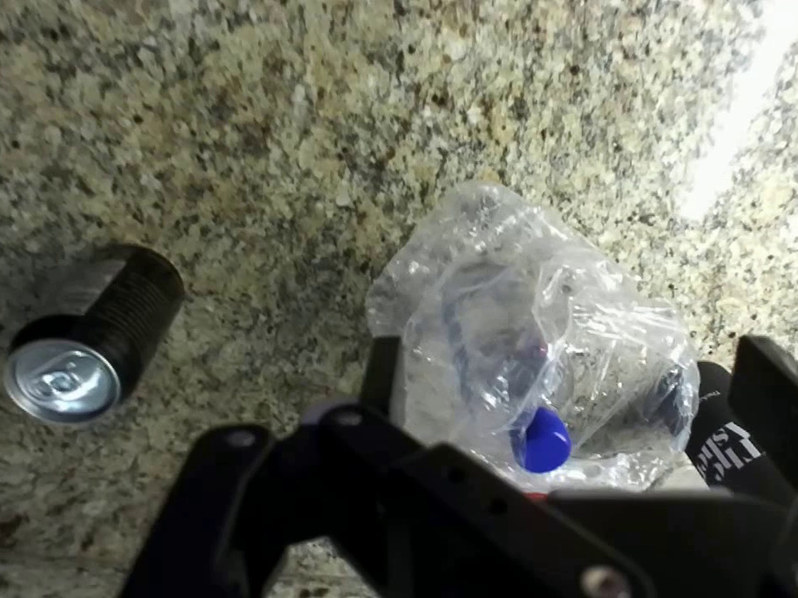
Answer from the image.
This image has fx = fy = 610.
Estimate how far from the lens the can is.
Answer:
353 millimetres.
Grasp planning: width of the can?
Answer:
63 millimetres.
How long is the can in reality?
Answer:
126 millimetres.
